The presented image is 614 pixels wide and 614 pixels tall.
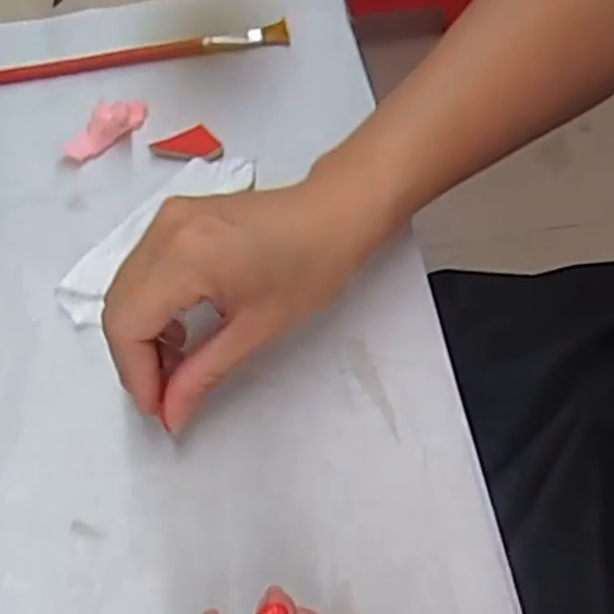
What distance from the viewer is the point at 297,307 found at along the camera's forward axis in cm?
28.0

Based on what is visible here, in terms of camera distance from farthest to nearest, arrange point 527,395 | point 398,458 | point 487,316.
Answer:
point 487,316, point 527,395, point 398,458

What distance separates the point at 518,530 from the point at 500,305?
13.2 cm

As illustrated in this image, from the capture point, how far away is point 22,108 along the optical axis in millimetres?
404

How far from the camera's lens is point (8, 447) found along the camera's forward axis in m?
0.30

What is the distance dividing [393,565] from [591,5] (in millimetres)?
239

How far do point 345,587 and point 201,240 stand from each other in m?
0.13

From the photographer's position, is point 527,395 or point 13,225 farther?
point 527,395

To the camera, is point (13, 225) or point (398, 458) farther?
point (13, 225)

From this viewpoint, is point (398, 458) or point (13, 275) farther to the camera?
point (13, 275)

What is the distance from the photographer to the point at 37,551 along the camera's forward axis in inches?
10.98

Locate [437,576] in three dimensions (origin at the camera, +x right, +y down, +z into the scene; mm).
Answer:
(45, 96, 273)

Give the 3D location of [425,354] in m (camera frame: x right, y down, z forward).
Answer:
(0.047, 0.020, 0.319)

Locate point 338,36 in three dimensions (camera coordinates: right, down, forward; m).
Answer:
(0.015, -0.148, 0.418)

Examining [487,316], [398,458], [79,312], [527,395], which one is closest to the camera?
[398,458]

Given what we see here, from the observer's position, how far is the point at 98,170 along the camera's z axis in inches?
14.87

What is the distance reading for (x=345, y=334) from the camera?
1.062ft

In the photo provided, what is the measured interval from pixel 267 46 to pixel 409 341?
196 millimetres

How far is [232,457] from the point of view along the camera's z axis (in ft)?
0.98

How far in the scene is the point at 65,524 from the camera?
284 millimetres

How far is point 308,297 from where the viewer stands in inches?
11.02

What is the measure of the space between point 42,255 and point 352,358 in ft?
0.51

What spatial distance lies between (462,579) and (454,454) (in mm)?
46
